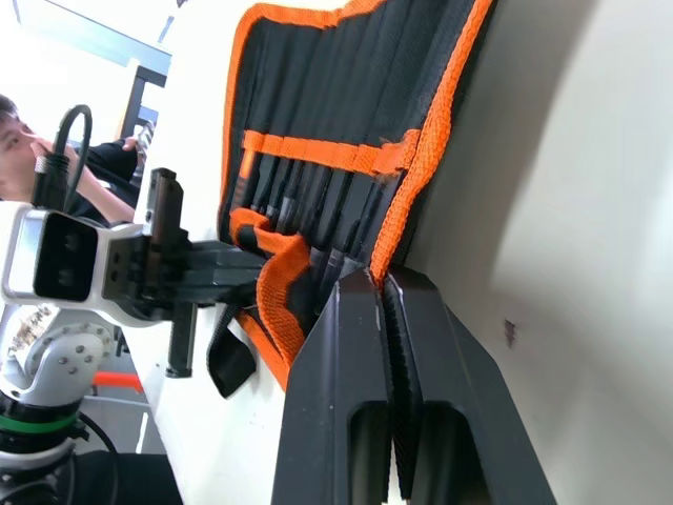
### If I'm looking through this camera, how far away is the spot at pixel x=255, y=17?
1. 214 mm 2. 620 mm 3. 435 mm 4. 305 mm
1

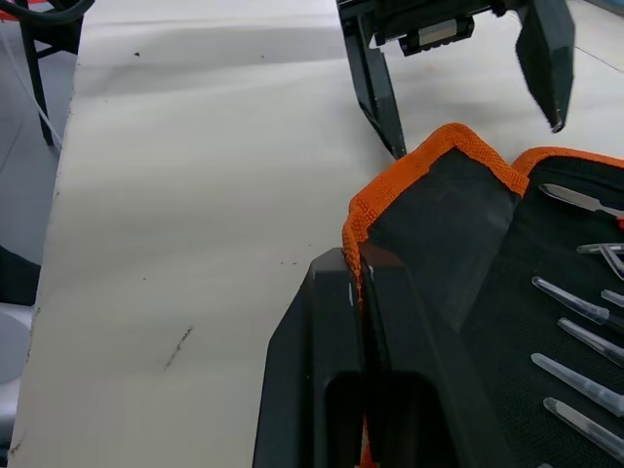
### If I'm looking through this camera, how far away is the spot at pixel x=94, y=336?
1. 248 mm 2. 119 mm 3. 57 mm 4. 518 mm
2

